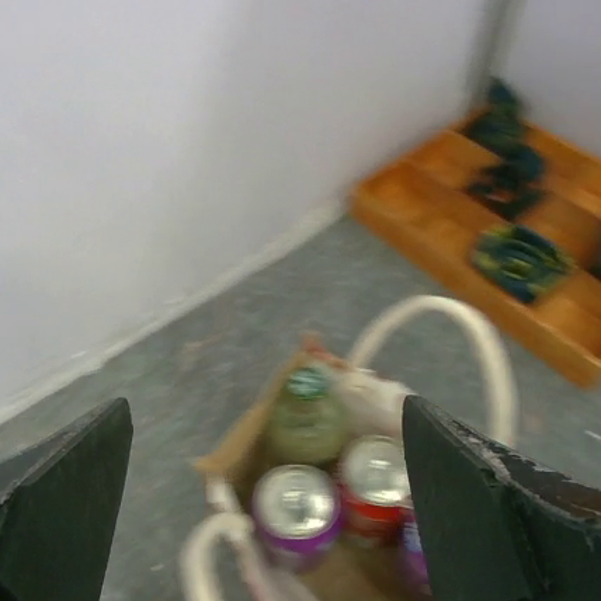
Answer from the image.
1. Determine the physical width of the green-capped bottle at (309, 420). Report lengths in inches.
Maybe 2.3 inches.
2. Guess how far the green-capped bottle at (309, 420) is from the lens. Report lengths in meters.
Estimated at 0.407 meters.
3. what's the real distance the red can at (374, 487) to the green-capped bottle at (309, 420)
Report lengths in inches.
Around 2.6 inches.
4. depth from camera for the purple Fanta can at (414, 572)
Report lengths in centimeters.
It's 40.1 centimeters away.
